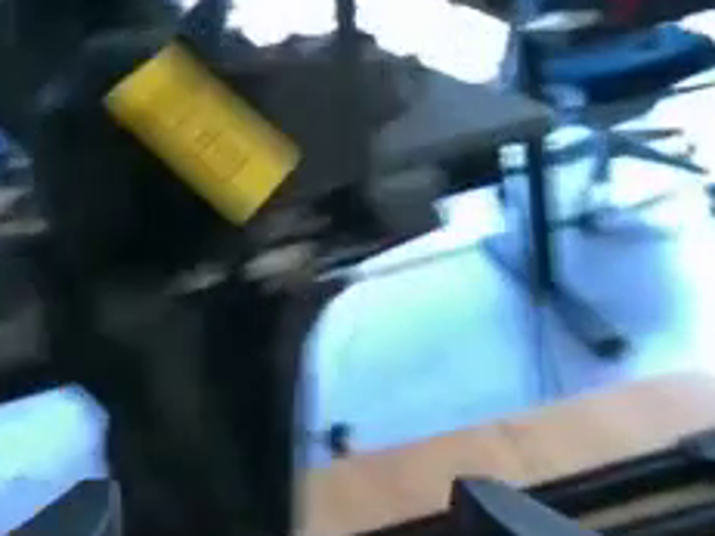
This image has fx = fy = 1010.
The spot at (249, 171) is it farther from camera than the spot at (710, 181)?
Answer:
No.
Distance of the spot at (602, 398) from the lens?
Answer:
2.6 feet.
depth of the spot at (645, 196)
Answer:
11.1 feet.
quick q: the spot at (595, 1) under 4.6 feet from the cam?
Answer:
No.
Is it the spot at (122, 165) or the spot at (688, 246) that's closer to the camera?
Answer:
The spot at (122, 165).
How much distance lies between the spot at (602, 398) and the spot at (122, 165), point to point?
Answer:
1.9 feet.
